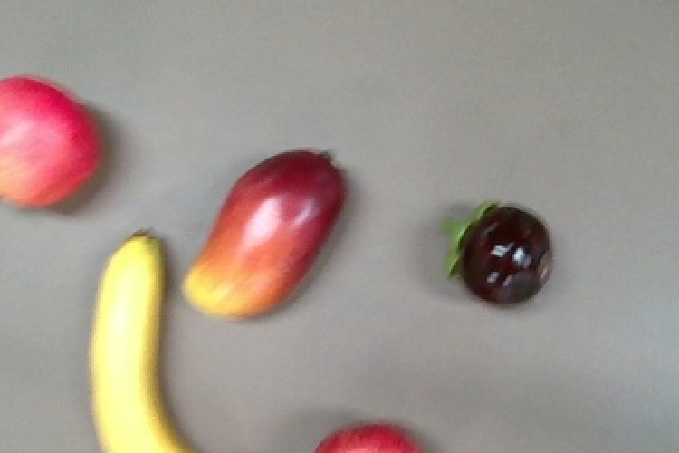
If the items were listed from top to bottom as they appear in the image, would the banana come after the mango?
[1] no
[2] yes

2

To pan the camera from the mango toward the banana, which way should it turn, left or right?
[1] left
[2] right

1

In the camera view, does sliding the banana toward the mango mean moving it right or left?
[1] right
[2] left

1

